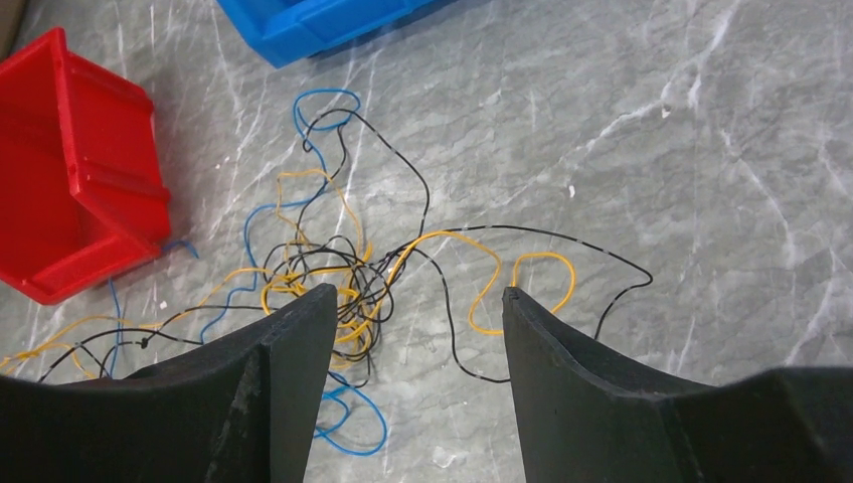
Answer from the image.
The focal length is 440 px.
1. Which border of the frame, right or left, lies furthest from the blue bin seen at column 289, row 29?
right
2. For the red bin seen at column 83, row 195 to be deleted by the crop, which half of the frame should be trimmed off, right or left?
left
